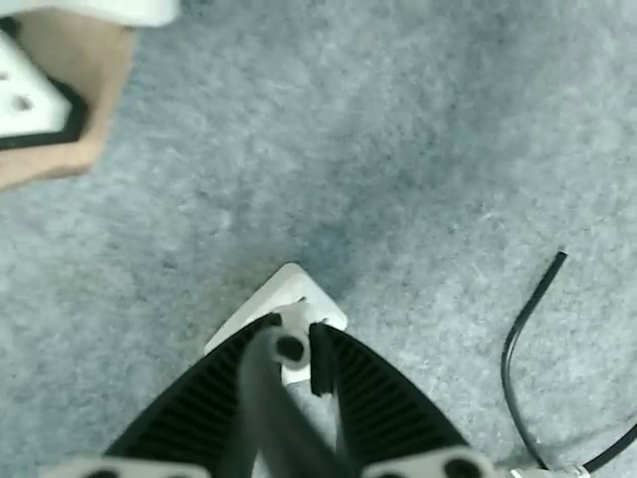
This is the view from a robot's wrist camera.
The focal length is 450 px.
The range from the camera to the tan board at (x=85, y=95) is fourteen centimetres.
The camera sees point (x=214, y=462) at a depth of eight centimetres.
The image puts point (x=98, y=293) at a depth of sixteen centimetres.
